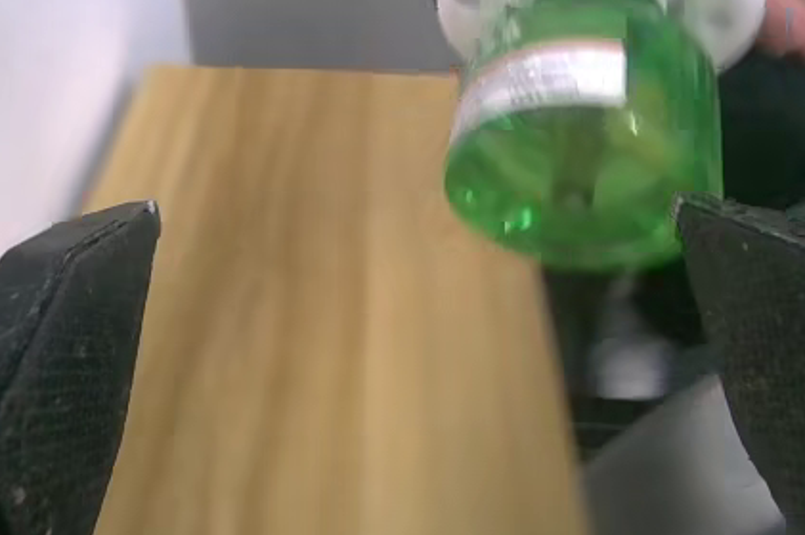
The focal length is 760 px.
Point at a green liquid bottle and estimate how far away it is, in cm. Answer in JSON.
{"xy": [584, 130], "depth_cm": 11.0}
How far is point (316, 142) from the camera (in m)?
0.553
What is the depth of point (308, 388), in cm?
39.8
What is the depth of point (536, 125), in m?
0.111
